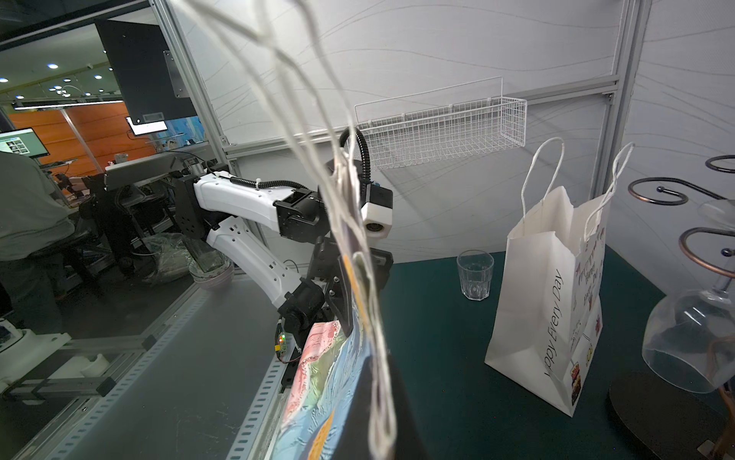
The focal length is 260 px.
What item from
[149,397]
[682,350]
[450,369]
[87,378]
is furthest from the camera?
[87,378]

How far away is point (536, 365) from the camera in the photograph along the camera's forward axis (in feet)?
1.42

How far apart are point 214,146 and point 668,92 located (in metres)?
1.06

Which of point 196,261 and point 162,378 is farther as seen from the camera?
point 196,261

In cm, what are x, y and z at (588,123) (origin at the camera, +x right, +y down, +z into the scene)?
(53.0, -23.6, 64.7)

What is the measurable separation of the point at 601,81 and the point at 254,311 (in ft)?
3.35

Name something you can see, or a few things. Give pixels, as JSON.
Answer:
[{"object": "drinking glass", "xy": [475, 275]}, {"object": "bag", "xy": [318, 397]}]

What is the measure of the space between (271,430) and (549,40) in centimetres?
93.0

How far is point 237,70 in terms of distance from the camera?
2.126 ft

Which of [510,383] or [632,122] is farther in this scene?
[632,122]

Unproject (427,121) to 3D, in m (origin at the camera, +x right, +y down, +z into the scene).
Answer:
(0.128, -0.241, 0.648)

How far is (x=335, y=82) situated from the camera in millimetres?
637

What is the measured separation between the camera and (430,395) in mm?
463

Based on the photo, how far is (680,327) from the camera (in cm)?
27.8

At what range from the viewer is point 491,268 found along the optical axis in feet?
2.01

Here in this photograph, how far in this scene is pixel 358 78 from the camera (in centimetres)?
63.1

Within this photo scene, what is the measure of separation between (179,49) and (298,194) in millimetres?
554

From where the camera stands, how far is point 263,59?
2.075 feet
